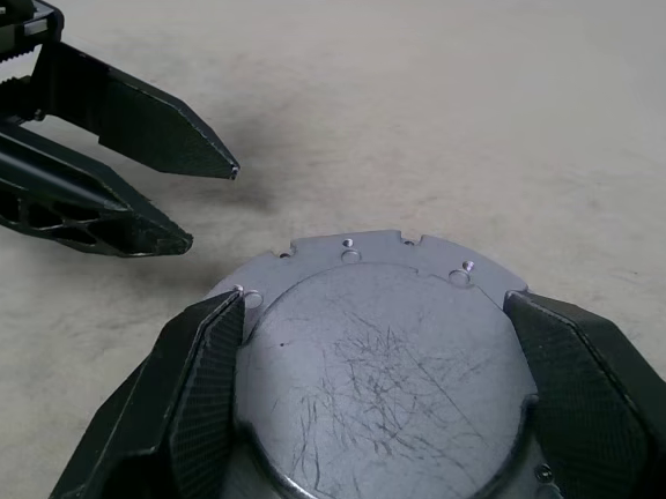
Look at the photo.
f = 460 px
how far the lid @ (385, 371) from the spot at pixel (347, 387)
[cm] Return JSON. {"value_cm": 0.8}
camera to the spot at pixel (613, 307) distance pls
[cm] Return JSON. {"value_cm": 13.4}
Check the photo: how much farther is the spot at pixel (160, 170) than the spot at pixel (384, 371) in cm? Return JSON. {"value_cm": 5.5}
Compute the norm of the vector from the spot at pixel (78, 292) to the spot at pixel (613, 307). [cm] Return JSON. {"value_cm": 15.7}
